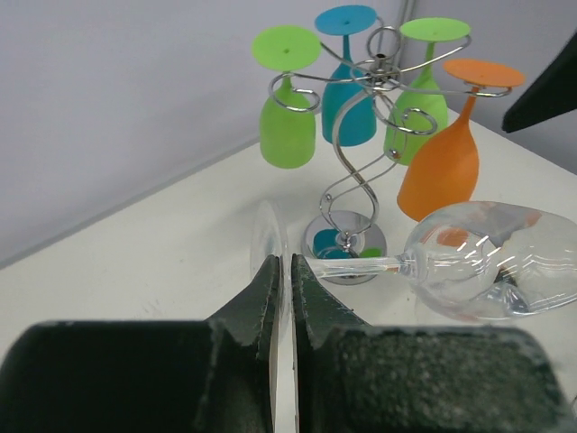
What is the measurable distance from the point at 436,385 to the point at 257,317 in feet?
0.183

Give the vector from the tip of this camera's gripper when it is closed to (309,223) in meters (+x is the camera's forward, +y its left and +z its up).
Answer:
(0.498, -0.038, 0.012)

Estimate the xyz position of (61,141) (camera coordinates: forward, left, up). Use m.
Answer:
(0.563, 0.366, 0.127)

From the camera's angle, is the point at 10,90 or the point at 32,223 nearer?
the point at 10,90

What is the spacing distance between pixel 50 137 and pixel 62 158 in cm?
4.1

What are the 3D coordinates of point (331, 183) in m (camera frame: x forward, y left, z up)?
(0.719, -0.086, 0.074)

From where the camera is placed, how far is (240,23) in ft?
2.096

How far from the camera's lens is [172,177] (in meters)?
0.748

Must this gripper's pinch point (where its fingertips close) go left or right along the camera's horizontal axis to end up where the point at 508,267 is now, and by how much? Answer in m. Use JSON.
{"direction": "right", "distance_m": 0.105}

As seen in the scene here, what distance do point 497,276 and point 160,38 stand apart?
597 millimetres

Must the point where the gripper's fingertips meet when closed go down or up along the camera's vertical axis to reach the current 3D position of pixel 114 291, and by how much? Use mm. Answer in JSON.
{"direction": "down", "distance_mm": 98}

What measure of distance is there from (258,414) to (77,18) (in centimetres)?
59.7

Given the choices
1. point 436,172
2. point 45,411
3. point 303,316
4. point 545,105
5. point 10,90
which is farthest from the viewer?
point 10,90

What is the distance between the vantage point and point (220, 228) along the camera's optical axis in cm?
64.7

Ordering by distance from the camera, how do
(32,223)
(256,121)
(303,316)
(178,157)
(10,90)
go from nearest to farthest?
(303,316) → (10,90) → (32,223) → (178,157) → (256,121)

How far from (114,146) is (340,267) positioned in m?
0.583

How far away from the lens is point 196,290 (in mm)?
567

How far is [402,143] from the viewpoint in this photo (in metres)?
0.442

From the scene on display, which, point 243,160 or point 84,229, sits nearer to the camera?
point 84,229

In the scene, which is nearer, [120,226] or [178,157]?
[120,226]

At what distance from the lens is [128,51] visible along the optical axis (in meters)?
0.548

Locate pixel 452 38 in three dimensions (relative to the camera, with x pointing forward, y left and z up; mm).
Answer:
(381, -178, 198)

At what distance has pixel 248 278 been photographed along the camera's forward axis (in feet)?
1.906

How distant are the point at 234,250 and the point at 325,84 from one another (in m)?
0.504

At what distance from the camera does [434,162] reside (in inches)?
15.19

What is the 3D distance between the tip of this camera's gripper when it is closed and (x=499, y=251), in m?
0.104

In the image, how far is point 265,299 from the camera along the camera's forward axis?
95mm
